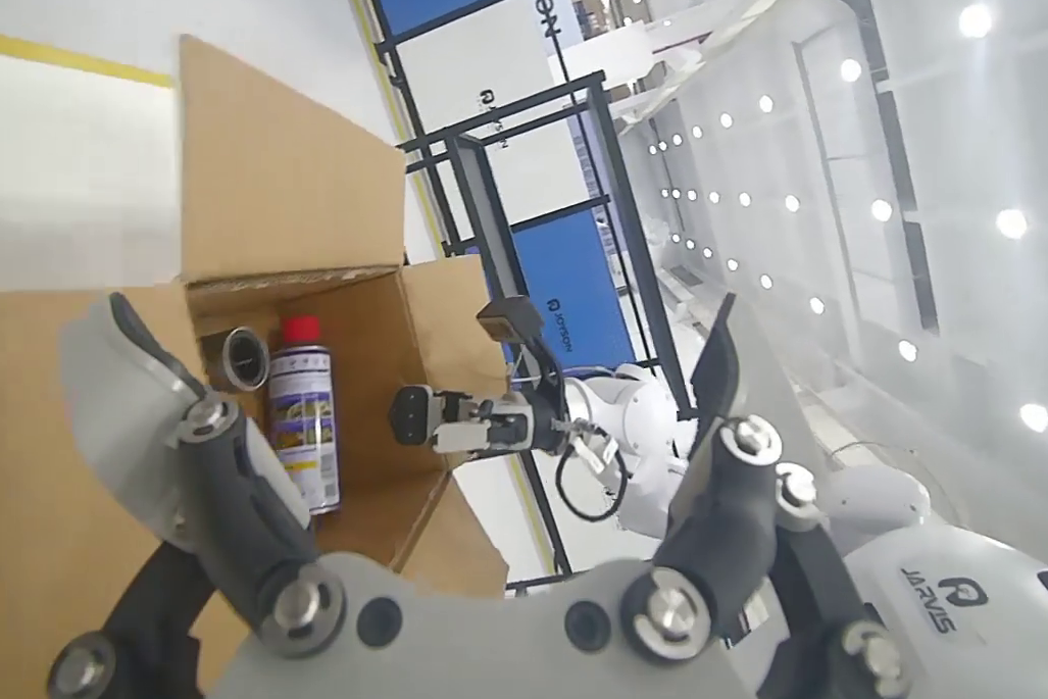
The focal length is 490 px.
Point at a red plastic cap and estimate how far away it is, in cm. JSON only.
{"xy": [302, 328], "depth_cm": 51.3}
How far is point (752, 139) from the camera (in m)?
6.12
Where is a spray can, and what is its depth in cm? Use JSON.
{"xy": [302, 429], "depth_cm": 46.4}
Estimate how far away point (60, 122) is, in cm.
35.8
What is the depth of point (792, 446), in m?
0.09
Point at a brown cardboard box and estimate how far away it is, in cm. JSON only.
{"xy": [293, 201], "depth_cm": 30.3}
